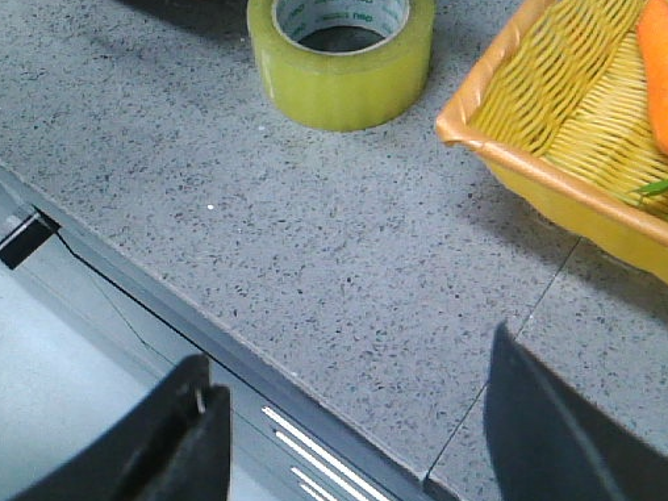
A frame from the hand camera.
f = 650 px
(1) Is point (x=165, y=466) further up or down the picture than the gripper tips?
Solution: Point (x=165, y=466) is further down in the picture.
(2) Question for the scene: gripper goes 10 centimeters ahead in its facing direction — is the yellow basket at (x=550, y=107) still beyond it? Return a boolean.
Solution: true
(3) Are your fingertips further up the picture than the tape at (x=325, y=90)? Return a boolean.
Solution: False.
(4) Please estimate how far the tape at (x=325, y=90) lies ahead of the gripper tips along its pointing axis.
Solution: I'd say 271 millimeters.
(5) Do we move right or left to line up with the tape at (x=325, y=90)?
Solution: Left, no doubt.
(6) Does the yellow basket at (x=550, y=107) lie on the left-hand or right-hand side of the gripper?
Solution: For the yellow basket at (x=550, y=107), it's right.
